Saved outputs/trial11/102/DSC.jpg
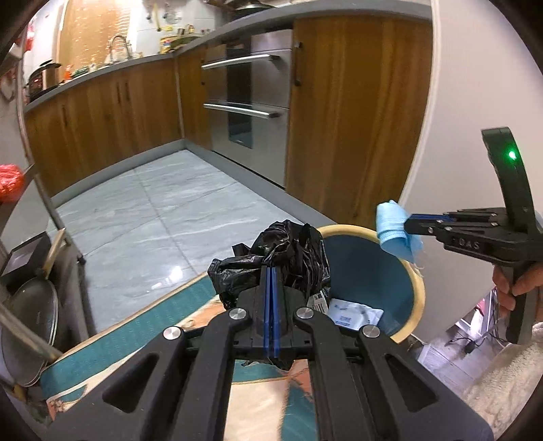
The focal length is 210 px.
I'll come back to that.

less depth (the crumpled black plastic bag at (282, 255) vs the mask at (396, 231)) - the crumpled black plastic bag
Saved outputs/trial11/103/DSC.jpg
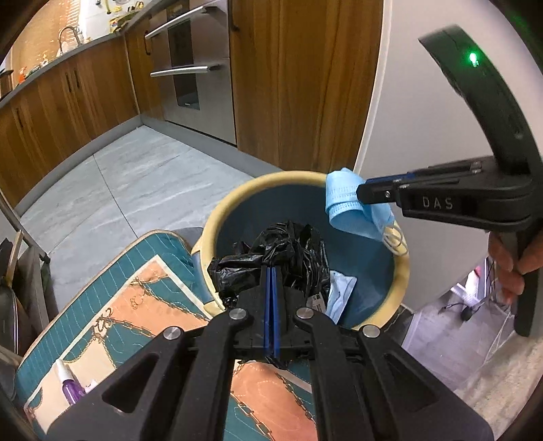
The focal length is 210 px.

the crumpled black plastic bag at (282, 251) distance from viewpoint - 5.0 inches
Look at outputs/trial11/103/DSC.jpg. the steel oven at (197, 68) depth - 19.3 inches
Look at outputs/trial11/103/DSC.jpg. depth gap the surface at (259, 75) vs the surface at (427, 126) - 9.5 inches
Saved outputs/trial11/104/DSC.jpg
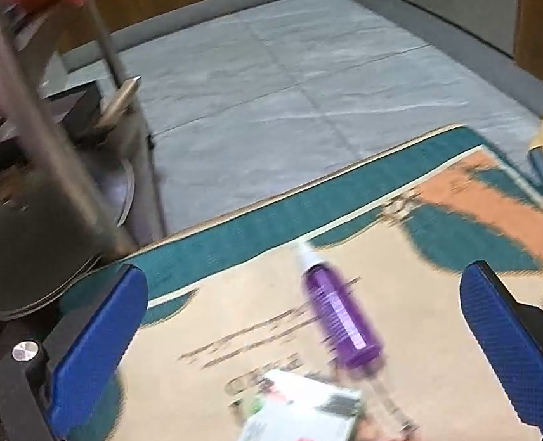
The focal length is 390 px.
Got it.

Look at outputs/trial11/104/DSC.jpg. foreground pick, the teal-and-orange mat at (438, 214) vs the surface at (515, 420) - the surface at (515, 420)
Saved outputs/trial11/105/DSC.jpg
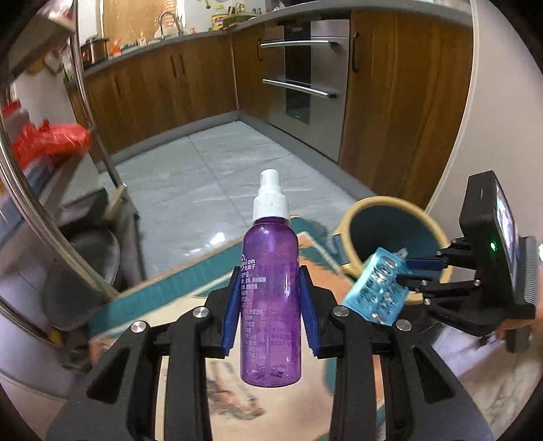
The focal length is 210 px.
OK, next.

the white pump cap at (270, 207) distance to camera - 4.6 inches
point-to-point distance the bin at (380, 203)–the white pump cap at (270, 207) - 15.8 inches
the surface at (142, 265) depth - 25.2 inches
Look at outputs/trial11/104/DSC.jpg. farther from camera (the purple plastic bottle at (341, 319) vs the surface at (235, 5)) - the surface at (235, 5)
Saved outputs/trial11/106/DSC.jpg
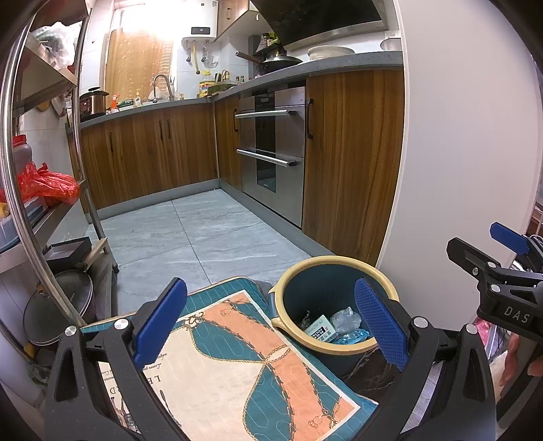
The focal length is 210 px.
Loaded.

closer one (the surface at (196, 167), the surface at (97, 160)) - the surface at (97, 160)
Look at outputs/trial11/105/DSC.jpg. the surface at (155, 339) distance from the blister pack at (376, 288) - 8.8 inches
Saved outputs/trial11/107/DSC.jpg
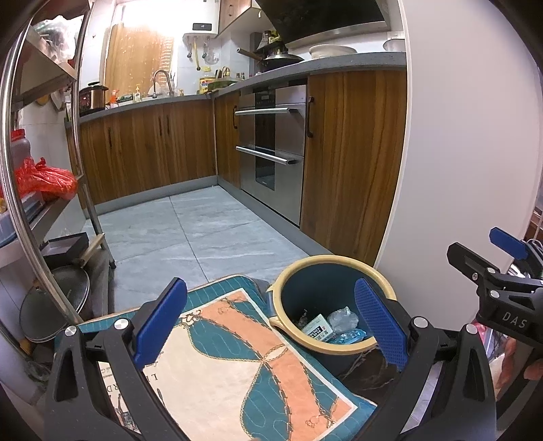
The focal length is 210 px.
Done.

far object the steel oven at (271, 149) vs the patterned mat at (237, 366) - the steel oven
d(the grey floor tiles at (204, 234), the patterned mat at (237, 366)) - 34.0 inches
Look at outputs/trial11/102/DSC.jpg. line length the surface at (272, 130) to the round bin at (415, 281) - 25.8 inches
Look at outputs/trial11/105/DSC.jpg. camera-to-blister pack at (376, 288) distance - 8.2 inches
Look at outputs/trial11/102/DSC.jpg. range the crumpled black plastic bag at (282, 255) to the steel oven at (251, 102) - 30.5 inches
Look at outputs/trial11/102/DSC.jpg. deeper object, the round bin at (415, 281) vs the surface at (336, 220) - the surface at (336, 220)
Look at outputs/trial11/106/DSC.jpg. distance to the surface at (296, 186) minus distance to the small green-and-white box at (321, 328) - 16.5 inches
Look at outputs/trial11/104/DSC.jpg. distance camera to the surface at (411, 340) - 11.4 inches
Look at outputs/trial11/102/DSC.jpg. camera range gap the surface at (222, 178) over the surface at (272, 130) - 15.5 inches
